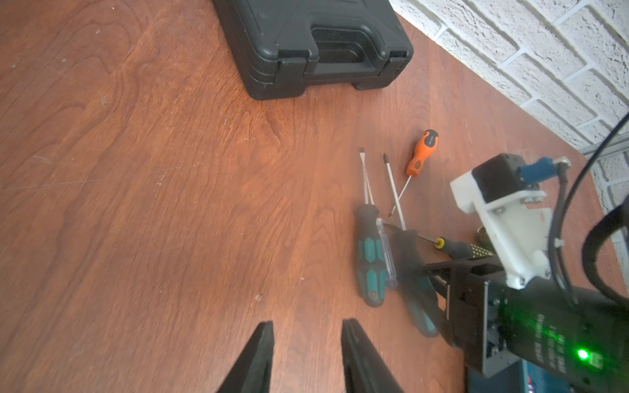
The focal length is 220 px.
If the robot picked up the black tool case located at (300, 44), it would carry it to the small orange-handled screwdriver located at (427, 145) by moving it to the right in the frame.
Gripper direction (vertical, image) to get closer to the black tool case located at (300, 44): up.
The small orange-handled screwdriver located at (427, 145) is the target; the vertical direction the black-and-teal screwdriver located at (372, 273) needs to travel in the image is up.
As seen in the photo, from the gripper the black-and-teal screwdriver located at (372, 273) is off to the right.
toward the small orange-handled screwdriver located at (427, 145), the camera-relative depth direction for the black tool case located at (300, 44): farther
